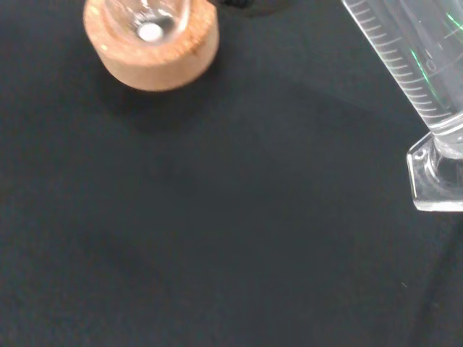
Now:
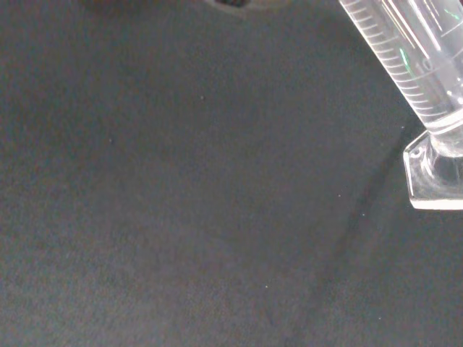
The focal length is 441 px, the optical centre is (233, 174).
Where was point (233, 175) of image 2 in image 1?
[282, 270]
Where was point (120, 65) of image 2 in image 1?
[164, 173]
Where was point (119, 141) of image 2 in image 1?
[164, 245]
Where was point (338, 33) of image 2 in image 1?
[370, 122]
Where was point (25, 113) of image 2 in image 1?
[76, 227]
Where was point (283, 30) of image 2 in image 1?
[316, 125]
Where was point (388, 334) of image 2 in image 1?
out of view
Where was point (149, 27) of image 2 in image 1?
[189, 137]
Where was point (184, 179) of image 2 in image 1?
[231, 279]
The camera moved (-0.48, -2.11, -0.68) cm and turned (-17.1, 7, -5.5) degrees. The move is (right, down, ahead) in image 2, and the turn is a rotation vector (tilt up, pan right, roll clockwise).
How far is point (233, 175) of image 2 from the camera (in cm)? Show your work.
Match in image 1: (282, 270)
Lens distortion: small
With the camera's turn undone = (282, 270) rotated by (17.1, -7, 5.5) degrees = (224, 138)
Shift in y = 138 - 175 = -37 px
Pixels from centre = 138 - 174 = -36 px
Depth = (focal length × move down - pixels from centre × move ahead) / shift = (441 × (-2.11) - (-36) × (-0.68)) / (-37) = (-930.51 - 24.48) / (-37) = -954.99 / (-37) = 25.8 cm
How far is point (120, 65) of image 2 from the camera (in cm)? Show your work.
Match in image 1: (164, 173)
Lens distortion: small
With the camera's turn undone = (164, 173) rotated by (17.1, -7, 5.5) degrees = (109, 25)
Shift in y = 25 - 65 = -40 px
Pixels from centre = 25 - 174 = -149 px
Depth = (focal length × move down - pixels from centre × move ahead) / shift = (441 × (-2.11) - (-149) × (-0.68)) / (-40) = (-930.51 - 101.32) / (-40) = -1031.83 / (-40) = 25.8 cm
